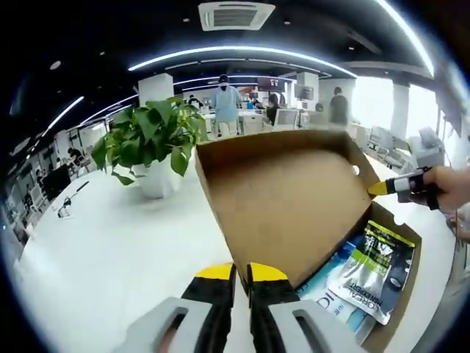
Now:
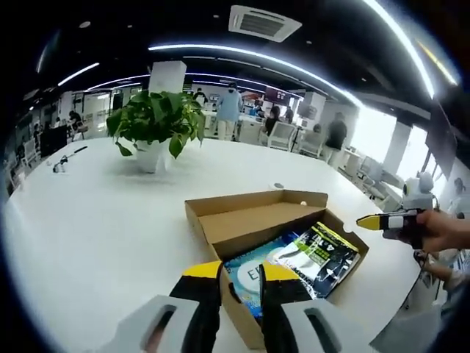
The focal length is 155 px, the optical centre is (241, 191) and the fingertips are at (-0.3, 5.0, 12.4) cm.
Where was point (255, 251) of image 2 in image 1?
[313, 278]
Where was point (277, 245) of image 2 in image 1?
[335, 263]
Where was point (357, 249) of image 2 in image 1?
[413, 244]
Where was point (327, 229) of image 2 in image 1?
[380, 228]
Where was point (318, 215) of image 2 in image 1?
[366, 212]
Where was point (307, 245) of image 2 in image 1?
[365, 254]
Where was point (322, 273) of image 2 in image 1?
[386, 285]
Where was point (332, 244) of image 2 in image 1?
[389, 245]
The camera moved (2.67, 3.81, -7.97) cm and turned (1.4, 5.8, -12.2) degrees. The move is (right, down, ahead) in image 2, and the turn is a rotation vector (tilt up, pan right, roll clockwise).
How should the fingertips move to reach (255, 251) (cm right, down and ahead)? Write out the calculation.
Match in image 1: (313, 278)
Lens distortion: too large to triangulate
Depth: about 25.2 cm
Right of the camera: about 2.3 cm
Down from the camera: about 10.2 cm
Offset = (right, down, depth) - fingertips = (2.3, 10.2, 25.2) - (-0.3, 5.0, 12.4) = (2.6, 5.2, 12.8) cm
Between the fingers? no
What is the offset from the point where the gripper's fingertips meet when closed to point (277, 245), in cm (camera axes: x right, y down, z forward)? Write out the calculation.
Match in image 1: (335, 263)
Lens distortion: too large to triangulate
Depth: about 26.6 cm
Right of the camera: about 6.6 cm
Down from the camera: about 9.8 cm
Offset = (right, down, depth) - fingertips = (6.6, 9.8, 26.6) - (-0.3, 5.0, 12.4) = (6.9, 4.8, 14.2) cm
Between the fingers? no
